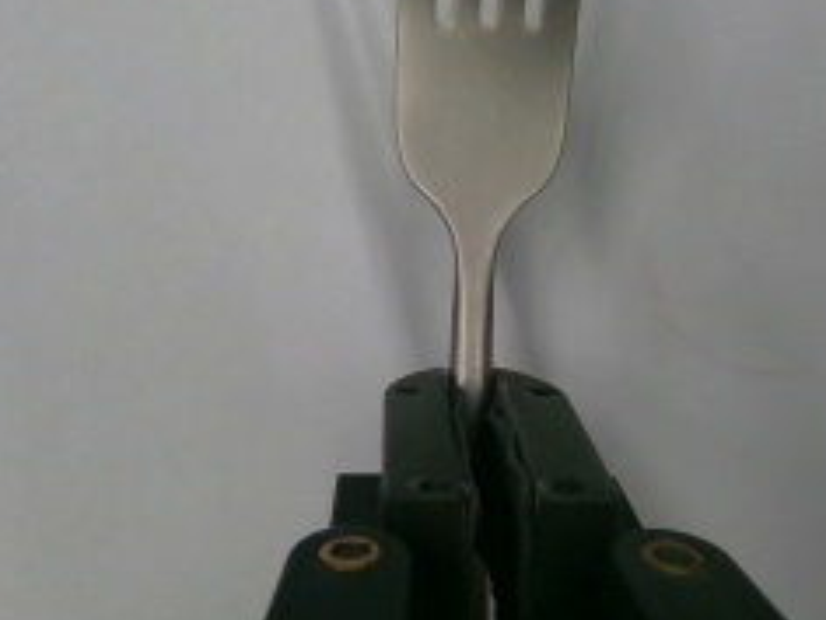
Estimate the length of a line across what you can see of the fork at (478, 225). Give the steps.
Physical size: about 4.7 cm
Edges: (470, 411), (488, 26)
Apparent size = sqrt((488 - 470)^2 + (411 - 26)^2) = 385 px
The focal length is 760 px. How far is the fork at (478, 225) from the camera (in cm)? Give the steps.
Depth = focal length * physical size / apparent size = 760 * 4.7 / 385 = 9.3 cm
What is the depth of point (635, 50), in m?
0.126
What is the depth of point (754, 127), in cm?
12.4
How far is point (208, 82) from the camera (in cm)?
13.0
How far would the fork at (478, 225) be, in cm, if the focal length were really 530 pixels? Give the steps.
Depth = focal length * physical size / apparent size = 530 * 4.7 / 385 = 6.5 cm
